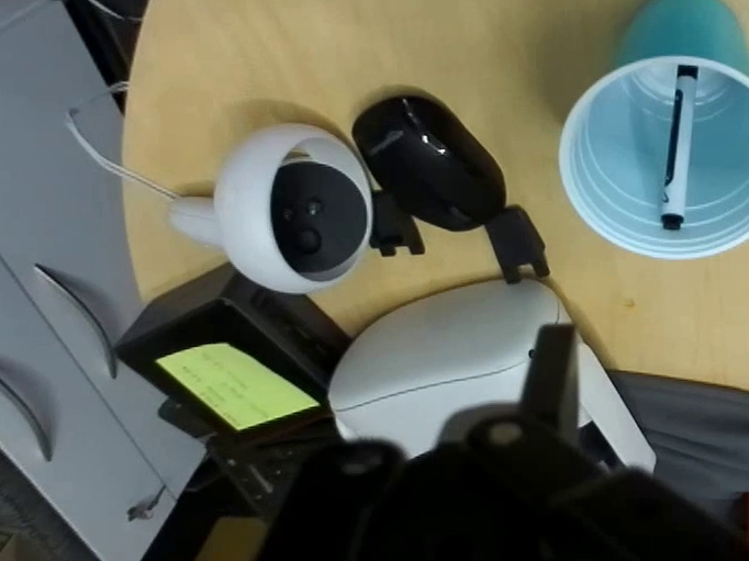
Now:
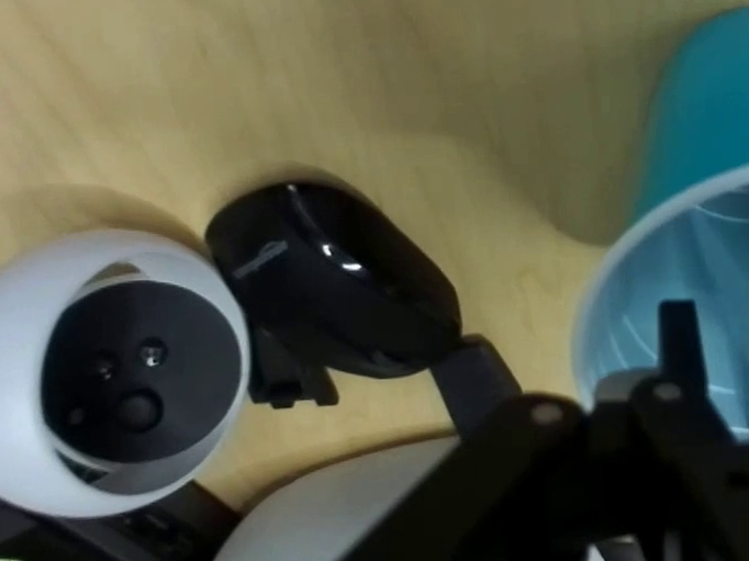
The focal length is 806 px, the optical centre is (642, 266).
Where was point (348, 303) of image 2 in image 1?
[438, 172]
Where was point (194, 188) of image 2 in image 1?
[344, 100]
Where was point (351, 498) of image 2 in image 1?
[432, 315]
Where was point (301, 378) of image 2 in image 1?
[402, 232]
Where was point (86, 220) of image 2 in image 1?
[276, 122]
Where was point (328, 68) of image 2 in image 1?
[428, 27]
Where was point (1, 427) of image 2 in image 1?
[251, 226]
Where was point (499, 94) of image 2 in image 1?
[529, 43]
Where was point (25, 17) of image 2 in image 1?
out of view
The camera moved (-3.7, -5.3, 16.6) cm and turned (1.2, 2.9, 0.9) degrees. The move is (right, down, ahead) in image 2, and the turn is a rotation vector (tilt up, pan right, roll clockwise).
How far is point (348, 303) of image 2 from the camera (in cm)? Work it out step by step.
In image 1: (438, 172)
Lens distortion: small
Without the rotation = (438, 172) rotated by (-1.2, -2.9, -0.9) degrees = (393, 191)
Parallax in y = 191 − 303 = -112 px
Pixels from centre = 191 − 266 = -75 px
Depth = (focal length × move down − pixels from centre × move ahead) ÷ parallax = (806 × (-5.3) − (-75) × 16.6) ÷ (-112) = (-4271.8 − (-1245)) ÷ (-112) = -3026.8 ÷ (-112) = 27.0 cm
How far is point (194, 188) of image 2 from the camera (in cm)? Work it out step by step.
In image 1: (344, 100)
Lens distortion: small
Without the rotation = (344, 100) rotated by (-1.2, -2.9, -0.9) degrees = (296, 119)
Parallax in x = 296 − 194 = 102 px
Pixels from centre = 296 − 642 = -346 px
Depth = (focal length × move right − pixels from centre × move ahead) ÷ parallax = (806 × (-3.7) − (-346) × 16.6) ÷ 102 = (-2982.2 − (-5743.6)) ÷ 102 = 2761.4 ÷ 102 = 27.1 cm
